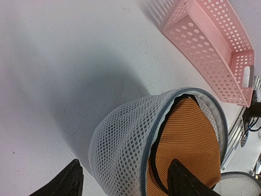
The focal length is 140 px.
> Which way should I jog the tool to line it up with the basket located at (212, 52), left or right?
right
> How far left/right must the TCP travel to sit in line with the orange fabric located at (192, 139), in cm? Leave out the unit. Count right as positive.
6.6
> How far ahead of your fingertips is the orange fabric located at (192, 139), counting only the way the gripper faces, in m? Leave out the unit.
0.032
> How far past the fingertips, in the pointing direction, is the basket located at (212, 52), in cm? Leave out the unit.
15.6
